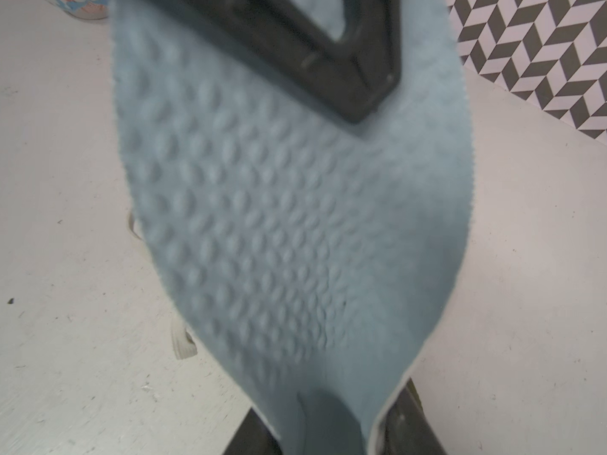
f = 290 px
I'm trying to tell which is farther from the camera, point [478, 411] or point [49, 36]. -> point [49, 36]
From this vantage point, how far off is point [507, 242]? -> around 28.4 centimeters
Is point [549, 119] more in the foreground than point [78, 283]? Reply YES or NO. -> NO
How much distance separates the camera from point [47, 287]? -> around 20.2 centimeters
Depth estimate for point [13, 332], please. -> around 18.6 centimeters
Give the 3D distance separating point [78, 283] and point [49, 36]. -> around 29.2 centimeters
